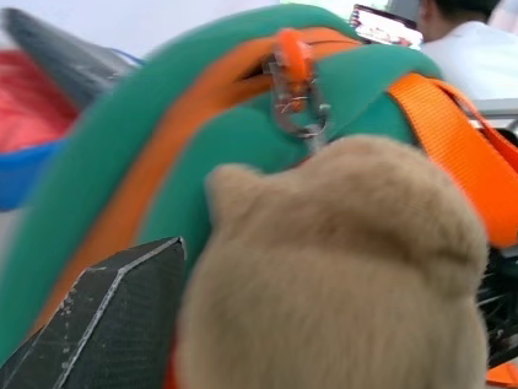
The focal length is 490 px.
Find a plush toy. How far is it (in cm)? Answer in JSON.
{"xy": [332, 352], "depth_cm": 8.8}
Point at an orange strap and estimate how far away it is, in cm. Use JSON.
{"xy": [510, 187], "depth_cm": 14.5}
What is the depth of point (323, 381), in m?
0.087
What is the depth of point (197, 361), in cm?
9.4
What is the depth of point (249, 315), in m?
0.092
